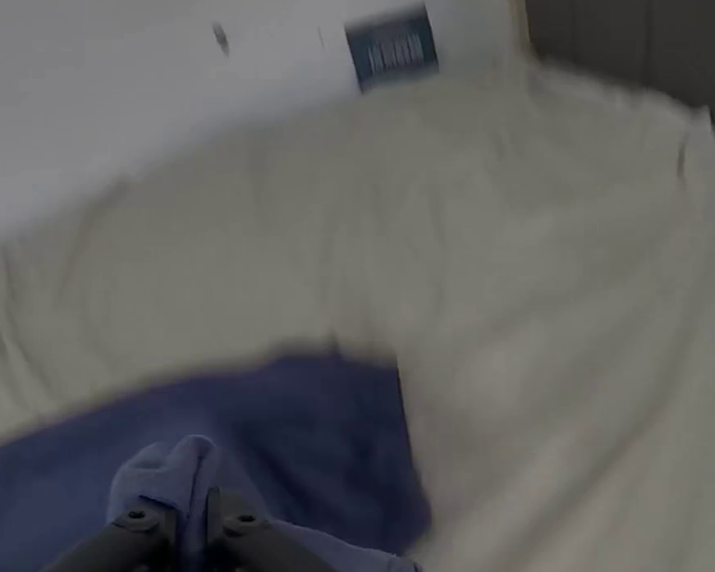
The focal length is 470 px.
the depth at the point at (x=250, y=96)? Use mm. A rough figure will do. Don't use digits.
Eight hundred fourteen millimetres
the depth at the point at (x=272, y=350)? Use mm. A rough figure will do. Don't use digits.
Three hundred eighty-eight millimetres
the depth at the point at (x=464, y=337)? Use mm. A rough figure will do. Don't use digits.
Three hundred sixty-eight millimetres
